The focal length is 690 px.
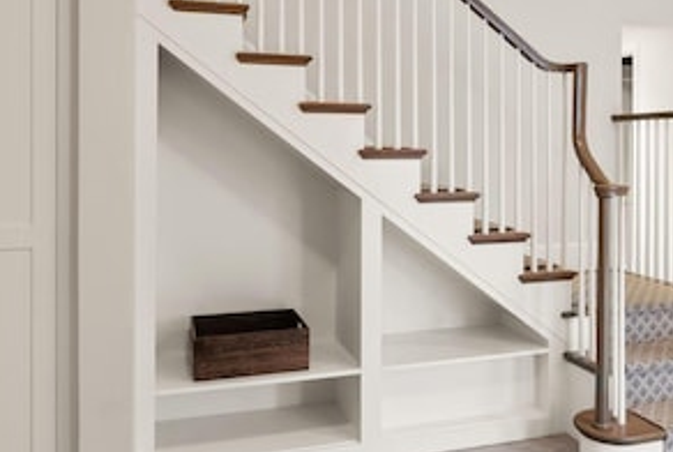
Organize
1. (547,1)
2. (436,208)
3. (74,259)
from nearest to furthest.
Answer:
(74,259) < (436,208) < (547,1)

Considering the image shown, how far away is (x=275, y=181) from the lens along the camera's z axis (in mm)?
3530

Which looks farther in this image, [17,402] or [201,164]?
[201,164]

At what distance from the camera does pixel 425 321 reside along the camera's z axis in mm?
3849

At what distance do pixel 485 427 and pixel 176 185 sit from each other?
6.17 feet

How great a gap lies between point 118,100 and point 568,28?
2.90 meters

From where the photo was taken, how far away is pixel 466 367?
3.37 meters

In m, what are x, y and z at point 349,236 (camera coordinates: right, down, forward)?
(0.07, 0.04, 3.33)

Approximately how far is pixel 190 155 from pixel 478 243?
146 centimetres

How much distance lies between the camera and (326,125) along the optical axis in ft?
9.80

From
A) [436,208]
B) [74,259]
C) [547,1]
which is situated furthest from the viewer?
[547,1]

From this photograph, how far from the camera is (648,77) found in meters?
5.04

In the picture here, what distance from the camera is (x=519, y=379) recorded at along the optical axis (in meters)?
3.46

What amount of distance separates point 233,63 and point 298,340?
121cm

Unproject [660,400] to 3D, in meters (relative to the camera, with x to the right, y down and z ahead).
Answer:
(1.54, 0.82, 3.21)

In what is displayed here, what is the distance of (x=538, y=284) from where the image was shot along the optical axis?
333cm

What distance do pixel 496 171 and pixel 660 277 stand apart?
1.19 metres

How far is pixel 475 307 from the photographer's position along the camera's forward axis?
3.88 meters

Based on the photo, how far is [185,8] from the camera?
108 inches

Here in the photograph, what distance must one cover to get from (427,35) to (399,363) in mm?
1889

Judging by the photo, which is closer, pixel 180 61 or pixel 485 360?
pixel 180 61

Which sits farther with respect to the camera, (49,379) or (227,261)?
(227,261)

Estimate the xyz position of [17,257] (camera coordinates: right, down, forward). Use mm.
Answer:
(-1119, 97, 2582)
